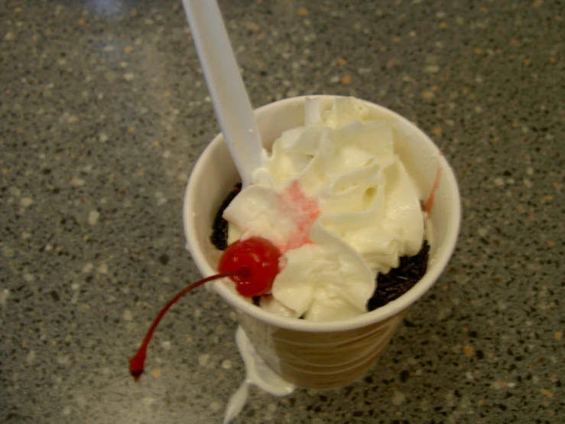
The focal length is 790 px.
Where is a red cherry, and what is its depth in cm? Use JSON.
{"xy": [233, 266], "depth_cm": 25.2}
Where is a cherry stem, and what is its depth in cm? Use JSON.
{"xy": [143, 347], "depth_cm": 22.8}
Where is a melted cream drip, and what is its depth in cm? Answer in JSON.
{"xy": [254, 378], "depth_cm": 32.4}
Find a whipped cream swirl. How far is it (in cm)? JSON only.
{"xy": [330, 210], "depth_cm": 26.7}
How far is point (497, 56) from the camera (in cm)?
41.7
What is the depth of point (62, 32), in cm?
43.7
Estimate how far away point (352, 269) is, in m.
0.256
